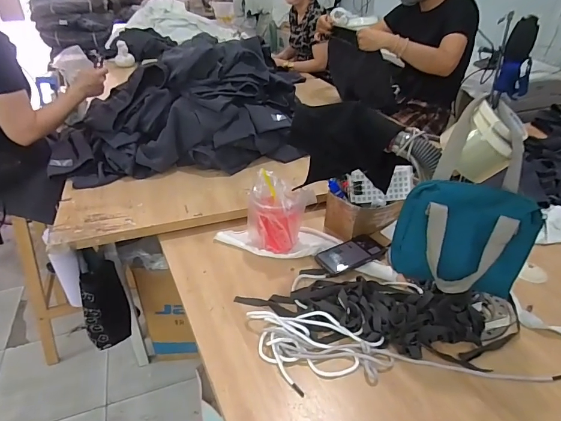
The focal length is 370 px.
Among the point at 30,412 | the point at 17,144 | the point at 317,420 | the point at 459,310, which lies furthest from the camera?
the point at 30,412

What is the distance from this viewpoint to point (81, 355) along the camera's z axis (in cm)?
155.9

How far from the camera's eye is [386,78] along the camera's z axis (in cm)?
149.0

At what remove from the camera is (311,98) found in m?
1.697

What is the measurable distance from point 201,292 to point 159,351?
0.896 meters

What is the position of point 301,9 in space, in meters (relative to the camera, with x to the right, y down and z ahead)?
(0.122, -1.176, 2.186)

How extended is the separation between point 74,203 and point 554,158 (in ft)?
4.536

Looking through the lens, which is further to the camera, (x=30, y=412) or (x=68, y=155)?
(x=30, y=412)

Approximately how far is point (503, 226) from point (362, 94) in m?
1.147

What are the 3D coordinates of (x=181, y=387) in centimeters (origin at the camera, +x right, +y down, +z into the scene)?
(-37.1, 66.1, 140.1)

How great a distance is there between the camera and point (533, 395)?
0.586 meters

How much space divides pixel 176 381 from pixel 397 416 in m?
1.095

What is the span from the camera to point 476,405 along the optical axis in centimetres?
57.0

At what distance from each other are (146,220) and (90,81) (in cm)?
56.7

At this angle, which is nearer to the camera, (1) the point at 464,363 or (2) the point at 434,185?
(2) the point at 434,185

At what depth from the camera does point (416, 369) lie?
2.035 ft

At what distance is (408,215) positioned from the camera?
592 mm

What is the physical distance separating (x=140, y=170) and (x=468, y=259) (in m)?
0.899

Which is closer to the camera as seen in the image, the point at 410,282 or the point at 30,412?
the point at 410,282

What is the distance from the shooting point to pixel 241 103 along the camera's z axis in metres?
1.185

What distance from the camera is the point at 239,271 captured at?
2.686 ft

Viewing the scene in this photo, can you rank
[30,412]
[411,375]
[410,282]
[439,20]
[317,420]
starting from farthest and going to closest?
[439,20] → [30,412] → [410,282] → [411,375] → [317,420]

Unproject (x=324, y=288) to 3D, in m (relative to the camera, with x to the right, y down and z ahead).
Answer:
(0.088, 0.154, 0.744)
